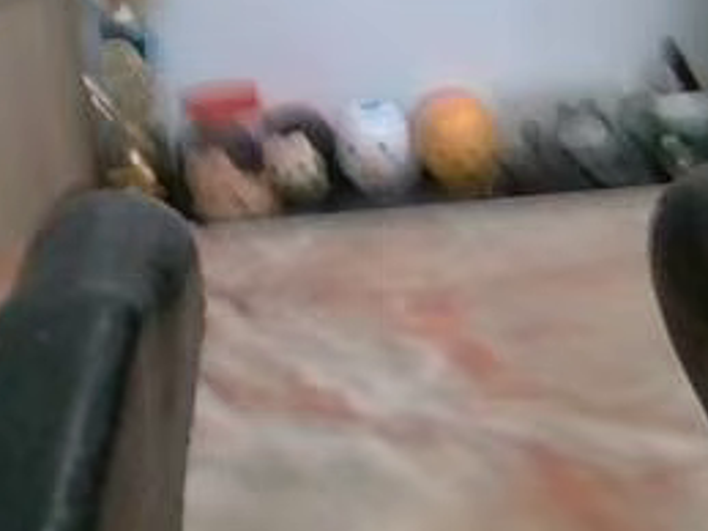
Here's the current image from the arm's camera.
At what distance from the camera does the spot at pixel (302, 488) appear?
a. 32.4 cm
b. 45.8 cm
b

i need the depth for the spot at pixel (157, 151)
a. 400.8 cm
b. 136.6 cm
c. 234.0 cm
b

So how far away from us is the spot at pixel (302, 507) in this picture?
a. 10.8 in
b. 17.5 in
b

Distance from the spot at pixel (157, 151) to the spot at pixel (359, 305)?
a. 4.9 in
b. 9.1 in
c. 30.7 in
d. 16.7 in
c

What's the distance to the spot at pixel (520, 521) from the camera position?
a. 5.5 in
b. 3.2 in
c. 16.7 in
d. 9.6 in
c

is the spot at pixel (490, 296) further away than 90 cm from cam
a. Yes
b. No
b

